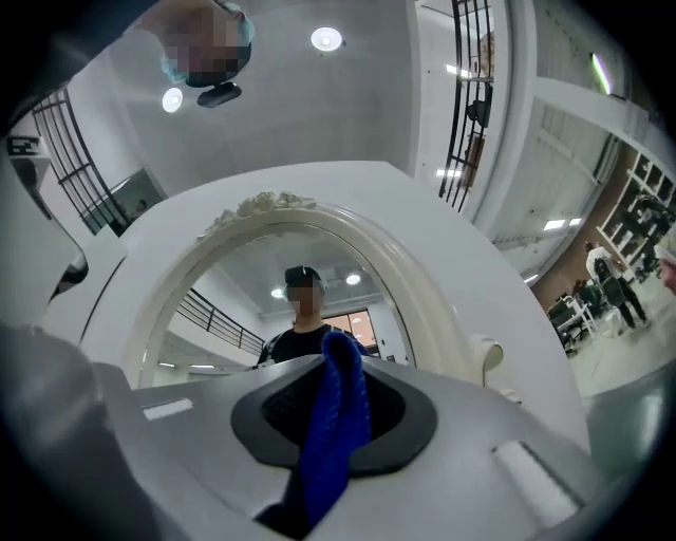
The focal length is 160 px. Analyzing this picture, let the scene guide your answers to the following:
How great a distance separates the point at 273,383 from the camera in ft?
0.21

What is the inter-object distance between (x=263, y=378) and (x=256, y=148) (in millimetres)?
4481

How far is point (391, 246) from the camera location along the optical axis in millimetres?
210

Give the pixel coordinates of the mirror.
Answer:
[244,297]

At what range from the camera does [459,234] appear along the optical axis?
0.911ft

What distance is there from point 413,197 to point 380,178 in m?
0.19

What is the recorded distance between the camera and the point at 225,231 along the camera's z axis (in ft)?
1.09

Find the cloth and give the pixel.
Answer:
(336, 424)

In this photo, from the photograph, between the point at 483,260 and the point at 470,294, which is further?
the point at 483,260

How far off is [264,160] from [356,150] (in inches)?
88.53

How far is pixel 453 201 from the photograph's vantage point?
2438mm

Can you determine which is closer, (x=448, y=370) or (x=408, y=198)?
(x=448, y=370)

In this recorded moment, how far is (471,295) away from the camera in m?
0.18

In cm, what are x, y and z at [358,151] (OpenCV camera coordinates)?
(54.0, -303.4, 336.4)

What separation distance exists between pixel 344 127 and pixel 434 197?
12.833 ft

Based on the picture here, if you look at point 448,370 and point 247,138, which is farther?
point 247,138

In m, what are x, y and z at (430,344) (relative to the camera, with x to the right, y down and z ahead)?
(0.095, 0.072, 0.142)

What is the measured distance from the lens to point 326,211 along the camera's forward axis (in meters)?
0.29

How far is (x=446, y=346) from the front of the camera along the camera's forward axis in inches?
5.22
